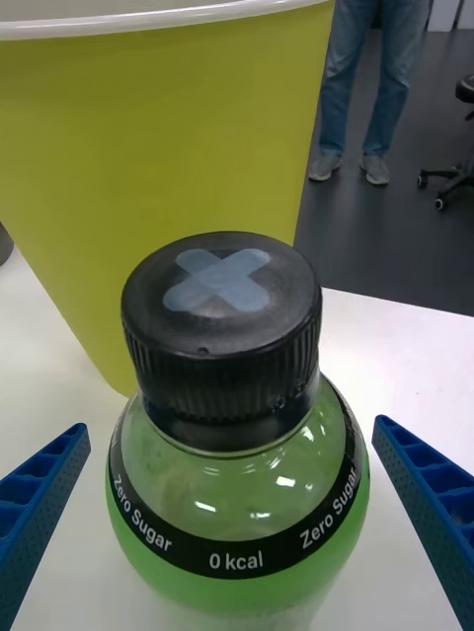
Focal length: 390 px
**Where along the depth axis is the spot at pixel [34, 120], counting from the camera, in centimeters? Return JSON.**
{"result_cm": 13.2}

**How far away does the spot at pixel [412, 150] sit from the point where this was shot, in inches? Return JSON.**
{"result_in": 90.6}

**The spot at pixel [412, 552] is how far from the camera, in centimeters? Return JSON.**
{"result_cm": 20.8}

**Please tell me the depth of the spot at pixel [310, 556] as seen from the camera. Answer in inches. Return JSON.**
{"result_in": 4.1}

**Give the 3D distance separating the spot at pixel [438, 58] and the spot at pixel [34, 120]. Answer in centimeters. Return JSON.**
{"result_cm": 494.2}

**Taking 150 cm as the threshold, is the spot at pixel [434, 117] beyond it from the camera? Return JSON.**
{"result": true}

